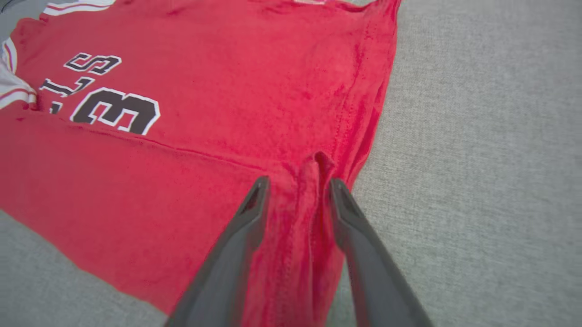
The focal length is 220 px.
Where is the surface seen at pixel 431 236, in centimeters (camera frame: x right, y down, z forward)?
(7.0, 3.6, 10.7)

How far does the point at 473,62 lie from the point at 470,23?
45 mm

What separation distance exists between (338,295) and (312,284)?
1.5 centimetres

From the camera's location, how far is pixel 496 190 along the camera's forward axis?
0.363 ft

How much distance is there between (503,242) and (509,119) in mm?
73

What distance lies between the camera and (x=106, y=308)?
122mm

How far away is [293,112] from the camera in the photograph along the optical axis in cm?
14.5

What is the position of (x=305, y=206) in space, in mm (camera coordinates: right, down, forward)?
(9, 23, 117)

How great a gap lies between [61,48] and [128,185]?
216mm

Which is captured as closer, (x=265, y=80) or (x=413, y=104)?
(x=413, y=104)

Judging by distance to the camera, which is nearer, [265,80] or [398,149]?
[398,149]

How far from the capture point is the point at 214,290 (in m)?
0.061

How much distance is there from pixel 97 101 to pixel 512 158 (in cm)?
28.9

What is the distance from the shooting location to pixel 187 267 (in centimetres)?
12.0

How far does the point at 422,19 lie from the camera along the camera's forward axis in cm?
17.1

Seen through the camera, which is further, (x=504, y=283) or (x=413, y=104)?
(x=413, y=104)

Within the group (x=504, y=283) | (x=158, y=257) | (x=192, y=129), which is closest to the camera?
(x=504, y=283)

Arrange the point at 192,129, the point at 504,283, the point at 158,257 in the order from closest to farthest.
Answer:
1. the point at 504,283
2. the point at 158,257
3. the point at 192,129

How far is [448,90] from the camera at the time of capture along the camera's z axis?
0.454 ft

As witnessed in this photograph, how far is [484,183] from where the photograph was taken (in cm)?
11.3

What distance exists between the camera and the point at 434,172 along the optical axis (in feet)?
0.389

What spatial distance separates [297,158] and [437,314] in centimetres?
10.0

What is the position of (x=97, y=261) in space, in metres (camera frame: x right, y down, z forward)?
(-0.116, 0.060, 0.132)
